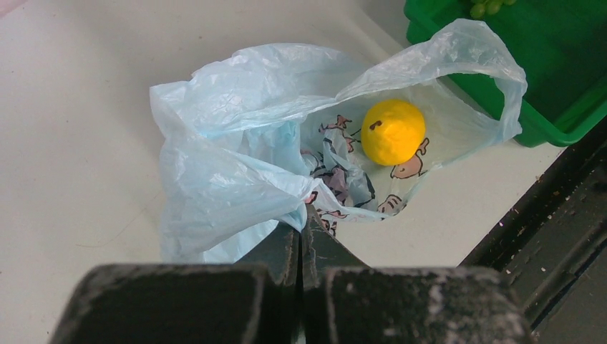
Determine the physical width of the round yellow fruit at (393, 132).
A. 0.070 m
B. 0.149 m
A.

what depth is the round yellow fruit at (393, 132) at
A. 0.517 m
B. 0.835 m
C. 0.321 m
C.

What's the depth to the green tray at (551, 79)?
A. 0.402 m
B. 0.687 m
A.

